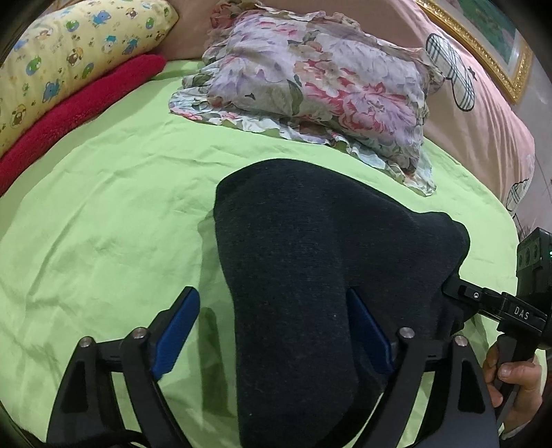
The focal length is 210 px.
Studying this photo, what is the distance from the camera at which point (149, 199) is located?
0.521ft

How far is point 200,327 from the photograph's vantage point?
0.117m

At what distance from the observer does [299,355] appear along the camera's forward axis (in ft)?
0.207

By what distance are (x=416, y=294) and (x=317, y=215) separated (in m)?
0.092

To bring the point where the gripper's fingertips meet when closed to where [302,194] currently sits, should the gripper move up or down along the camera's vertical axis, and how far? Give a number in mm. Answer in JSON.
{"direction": "up", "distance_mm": 53}

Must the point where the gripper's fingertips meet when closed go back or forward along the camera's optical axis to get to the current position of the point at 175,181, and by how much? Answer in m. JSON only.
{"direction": "forward", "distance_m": 0.048}

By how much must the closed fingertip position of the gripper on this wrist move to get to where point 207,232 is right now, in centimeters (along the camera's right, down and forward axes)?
(-4.8, -3.3, 2.7)

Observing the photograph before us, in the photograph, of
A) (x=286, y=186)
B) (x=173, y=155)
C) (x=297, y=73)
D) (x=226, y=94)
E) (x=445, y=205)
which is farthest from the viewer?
(x=445, y=205)

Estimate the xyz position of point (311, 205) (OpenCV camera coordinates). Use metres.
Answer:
(0.020, -0.013, 0.104)

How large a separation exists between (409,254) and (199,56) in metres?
0.482

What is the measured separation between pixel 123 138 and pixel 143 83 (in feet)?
0.666

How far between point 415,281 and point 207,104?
1.100ft

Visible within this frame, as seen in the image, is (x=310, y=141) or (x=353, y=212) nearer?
(x=353, y=212)

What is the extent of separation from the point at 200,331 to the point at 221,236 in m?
0.061

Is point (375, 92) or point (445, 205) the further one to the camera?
point (445, 205)

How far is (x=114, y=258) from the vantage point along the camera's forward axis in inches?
4.80

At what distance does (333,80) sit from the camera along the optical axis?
9.43 inches

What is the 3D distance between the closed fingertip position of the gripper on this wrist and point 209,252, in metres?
0.051

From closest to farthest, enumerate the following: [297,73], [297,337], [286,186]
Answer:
[297,337] < [286,186] < [297,73]

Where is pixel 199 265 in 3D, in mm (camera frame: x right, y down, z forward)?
(-49, 24, 140)

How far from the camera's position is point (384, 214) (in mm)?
121

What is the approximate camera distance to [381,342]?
0.216 feet

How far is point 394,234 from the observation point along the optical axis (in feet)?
0.396

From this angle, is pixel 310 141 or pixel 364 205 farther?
pixel 310 141

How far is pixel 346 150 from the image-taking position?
27.8cm

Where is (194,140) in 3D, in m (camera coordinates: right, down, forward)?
(-0.089, -0.105, 0.220)

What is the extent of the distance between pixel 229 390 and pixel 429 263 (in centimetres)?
15.6
